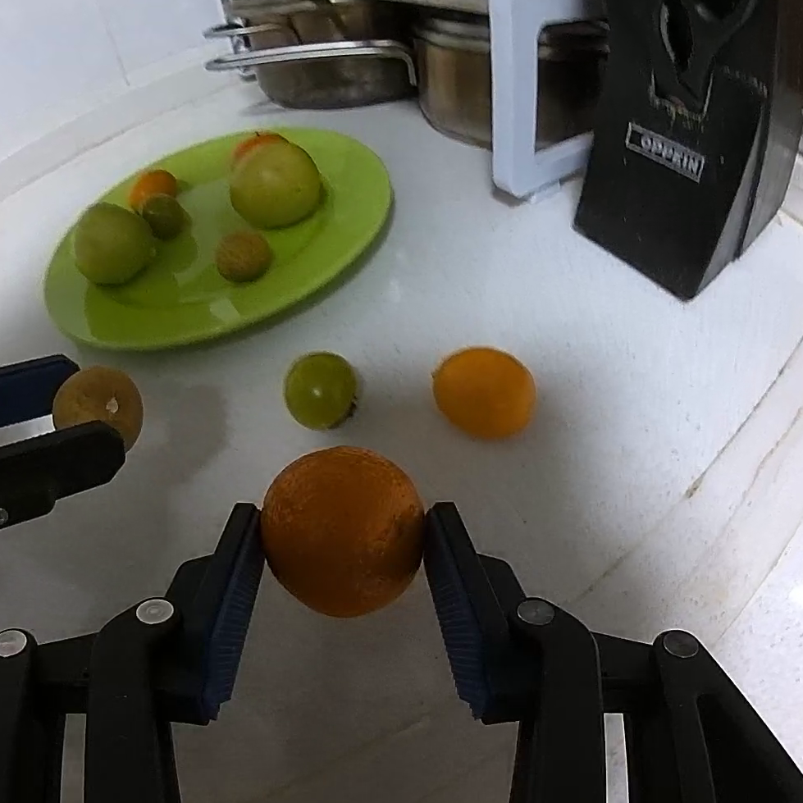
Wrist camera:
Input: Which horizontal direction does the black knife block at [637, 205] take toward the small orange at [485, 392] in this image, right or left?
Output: left
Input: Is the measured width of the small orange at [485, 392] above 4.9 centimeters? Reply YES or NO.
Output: NO
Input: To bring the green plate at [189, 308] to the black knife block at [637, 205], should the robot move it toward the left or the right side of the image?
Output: right
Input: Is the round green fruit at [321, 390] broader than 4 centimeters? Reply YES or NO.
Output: NO
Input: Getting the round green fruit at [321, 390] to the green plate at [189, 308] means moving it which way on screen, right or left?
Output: left
